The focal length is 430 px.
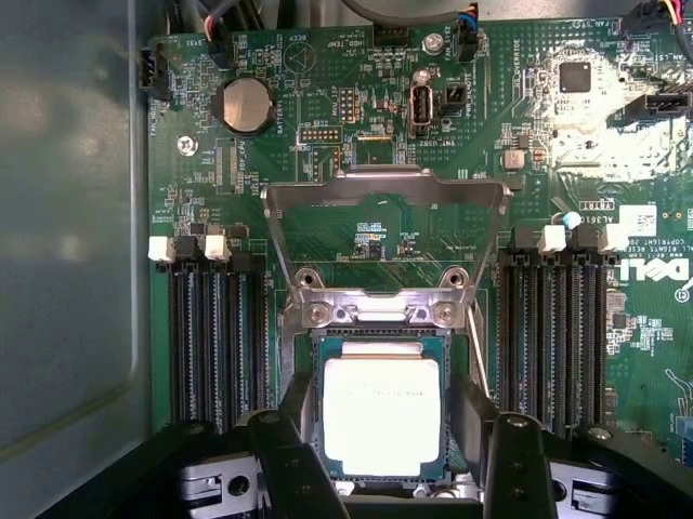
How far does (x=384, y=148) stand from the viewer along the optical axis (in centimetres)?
16.0

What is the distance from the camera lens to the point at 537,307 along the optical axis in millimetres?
154

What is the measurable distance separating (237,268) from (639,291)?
14.5cm

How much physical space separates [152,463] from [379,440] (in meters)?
0.09

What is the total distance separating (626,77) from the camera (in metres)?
0.15

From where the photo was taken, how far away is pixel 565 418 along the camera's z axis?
0.506 feet

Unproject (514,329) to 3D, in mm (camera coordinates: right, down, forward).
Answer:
(62, 24, 155)

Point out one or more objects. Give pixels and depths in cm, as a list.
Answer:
- cpu cover [386,185]: 10.2 cm
- green motherboard [326,87]: 16.1 cm

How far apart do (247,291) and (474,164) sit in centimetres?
9.7

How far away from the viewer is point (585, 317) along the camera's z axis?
0.498 ft

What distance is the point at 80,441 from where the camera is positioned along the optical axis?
13.2 centimetres

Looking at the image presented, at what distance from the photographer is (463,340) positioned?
0.513ft

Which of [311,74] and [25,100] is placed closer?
[25,100]

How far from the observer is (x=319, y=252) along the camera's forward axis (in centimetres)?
16.2

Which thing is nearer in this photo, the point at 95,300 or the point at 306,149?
the point at 95,300

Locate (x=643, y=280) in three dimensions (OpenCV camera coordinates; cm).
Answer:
(10.9, 0.6, 15.4)

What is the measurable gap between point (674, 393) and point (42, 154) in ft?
0.73

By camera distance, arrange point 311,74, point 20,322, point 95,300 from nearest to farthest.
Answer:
point 20,322 → point 95,300 → point 311,74
